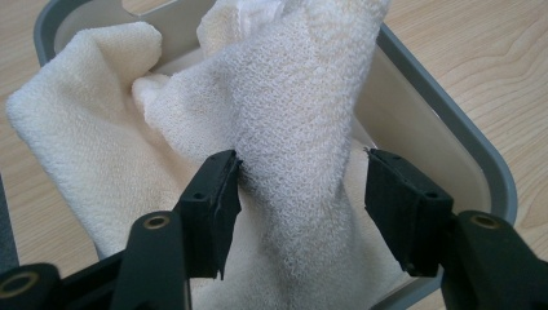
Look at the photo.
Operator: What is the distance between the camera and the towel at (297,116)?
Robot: 8.2 centimeters.
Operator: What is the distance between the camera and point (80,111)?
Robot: 13.7 centimeters.
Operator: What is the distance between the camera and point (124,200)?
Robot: 12.8 centimeters.
